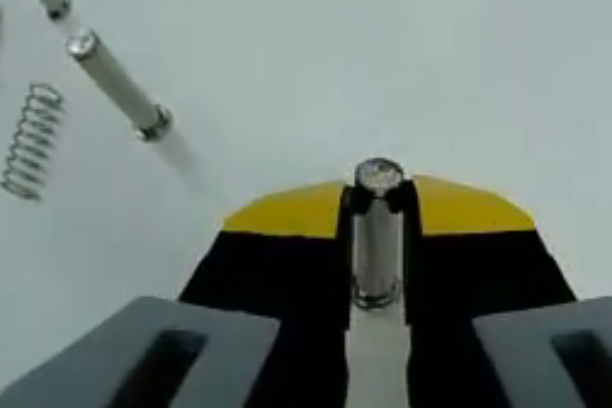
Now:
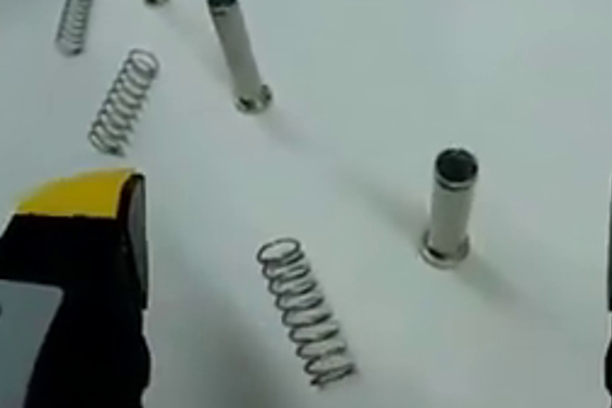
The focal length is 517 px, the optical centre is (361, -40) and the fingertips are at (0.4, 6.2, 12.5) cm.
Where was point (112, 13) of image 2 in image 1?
[18, 37]
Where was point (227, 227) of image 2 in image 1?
[133, 268]
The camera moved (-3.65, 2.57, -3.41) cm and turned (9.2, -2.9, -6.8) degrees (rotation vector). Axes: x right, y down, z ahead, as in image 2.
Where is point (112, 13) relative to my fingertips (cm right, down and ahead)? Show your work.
Same point in image 1: (18, 37)
Lens distortion: too large to triangulate
Depth by eye ~ 27.0 cm
Right of the camera ~ -14.2 cm
Down from the camera ~ 3.0 cm
Offset = (right, down, depth) - fingertips = (-14.2, 3.0, 27.0) - (0.4, 6.2, 12.5) = (-14.6, -3.2, 14.5) cm
Would closing now pinch that exact spot? no
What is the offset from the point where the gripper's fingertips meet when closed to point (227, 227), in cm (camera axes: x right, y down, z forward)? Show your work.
Same point in image 1: (133, 268)
Lens distortion: too large to triangulate
Depth by eye ~ 16.6 cm
Right of the camera ~ -4.9 cm
Down from the camera ~ 9.7 cm
Offset = (right, down, depth) - fingertips = (-4.9, 9.7, 16.6) - (0.4, 6.2, 12.5) = (-5.3, 3.5, 4.1) cm
Would closing now pinch that exact spot? no
